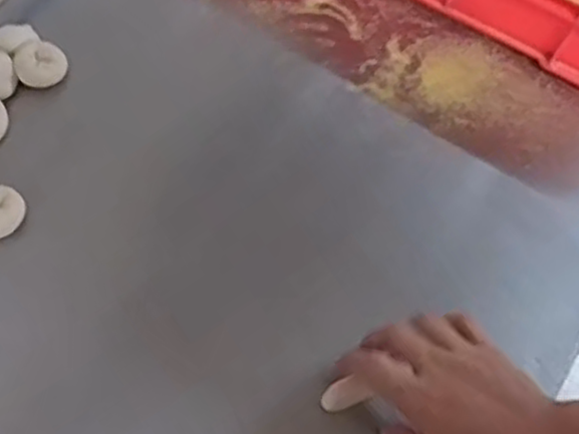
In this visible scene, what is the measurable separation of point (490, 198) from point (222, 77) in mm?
272

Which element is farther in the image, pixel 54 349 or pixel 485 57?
pixel 485 57

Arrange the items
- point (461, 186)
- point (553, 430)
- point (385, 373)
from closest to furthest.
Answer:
point (553, 430)
point (385, 373)
point (461, 186)

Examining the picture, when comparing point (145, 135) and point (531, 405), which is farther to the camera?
point (145, 135)

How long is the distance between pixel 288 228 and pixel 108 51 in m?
0.256

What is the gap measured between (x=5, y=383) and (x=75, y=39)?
34.6 centimetres

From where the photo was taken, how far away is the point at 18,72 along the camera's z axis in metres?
0.692

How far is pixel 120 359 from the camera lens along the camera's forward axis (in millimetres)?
609

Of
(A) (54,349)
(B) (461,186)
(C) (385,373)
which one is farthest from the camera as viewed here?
(B) (461,186)

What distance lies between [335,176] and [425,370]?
21.5 centimetres

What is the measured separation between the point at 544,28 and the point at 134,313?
17.64 inches

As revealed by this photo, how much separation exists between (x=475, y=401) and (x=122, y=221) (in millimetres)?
331

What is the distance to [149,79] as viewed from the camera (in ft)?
2.346

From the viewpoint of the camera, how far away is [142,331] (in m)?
0.620

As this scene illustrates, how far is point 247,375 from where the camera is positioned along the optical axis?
616mm

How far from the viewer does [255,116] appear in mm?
701

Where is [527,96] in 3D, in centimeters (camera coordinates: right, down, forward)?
(22.4, -11.4, 73.6)

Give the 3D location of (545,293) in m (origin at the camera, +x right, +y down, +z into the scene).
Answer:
(0.213, 0.064, 0.649)

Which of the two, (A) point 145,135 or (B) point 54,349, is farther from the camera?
(A) point 145,135

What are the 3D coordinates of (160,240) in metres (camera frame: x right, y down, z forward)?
(-0.115, 0.020, 0.654)

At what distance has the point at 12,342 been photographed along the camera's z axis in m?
0.606

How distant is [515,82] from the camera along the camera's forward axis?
29.20 inches

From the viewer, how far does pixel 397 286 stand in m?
0.655
